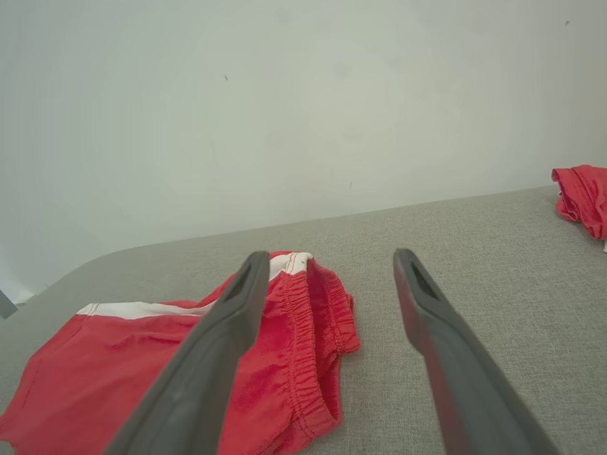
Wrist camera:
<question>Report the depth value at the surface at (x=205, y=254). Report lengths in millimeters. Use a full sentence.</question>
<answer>The camera is separated from the surface at (x=205, y=254) by 487 mm.</answer>
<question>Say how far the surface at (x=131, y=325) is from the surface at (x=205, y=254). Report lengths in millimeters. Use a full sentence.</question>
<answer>The 3D distance between the surface at (x=131, y=325) and the surface at (x=205, y=254) comes to 182 mm.</answer>
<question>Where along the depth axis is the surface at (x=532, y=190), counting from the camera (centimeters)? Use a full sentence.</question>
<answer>The camera sees the surface at (x=532, y=190) at a depth of 40.4 cm.</answer>
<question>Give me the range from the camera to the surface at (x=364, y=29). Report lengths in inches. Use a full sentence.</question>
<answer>Looking through the camera, the surface at (x=364, y=29) is about 20.4 in away.</answer>
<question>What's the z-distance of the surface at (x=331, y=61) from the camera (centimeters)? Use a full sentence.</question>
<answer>Relative to the camera, the surface at (x=331, y=61) sits at a depth of 55.2 cm.</answer>
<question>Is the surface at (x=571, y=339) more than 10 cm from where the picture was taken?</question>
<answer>Yes.</answer>
